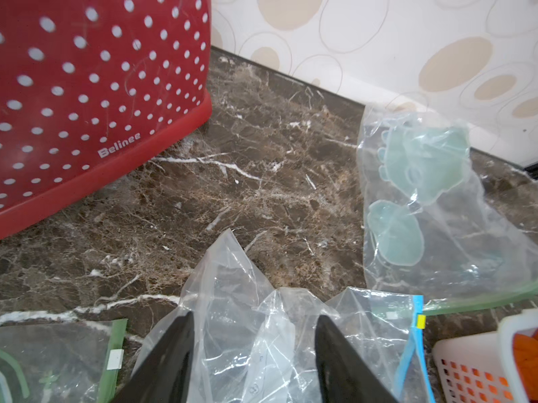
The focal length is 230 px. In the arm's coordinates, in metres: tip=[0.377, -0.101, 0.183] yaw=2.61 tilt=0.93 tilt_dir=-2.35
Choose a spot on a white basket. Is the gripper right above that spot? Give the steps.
White basket: at (474, 360)
Spot straight below the gripper: (202, 316)
Gap right in the image ≈ 0.291 m
Gap up in the image ≈ -0.043 m
Image right, in the arm's axes = (cos(yaw), sin(yaw)) = (cos(2.61), sin(2.61)) = (-0.862, 0.507)
Image up, in the arm's axes = (-sin(yaw), cos(yaw)) = (-0.507, -0.862)
Move = gap right × image right + gap up × image up = 0.291 × (-0.862, 0.507) + (-0.043) × (-0.507, -0.862) = (-0.229, 0.185) m
Target = tip + move = (0.377, -0.101) + (-0.229, 0.185) = (0.148, 0.084) m
Distance to move = √((-0.229)² + 0.185²) = 0.294 m
Lined up (within 0.02 m)? 0.294 ≥ 0.02, so no
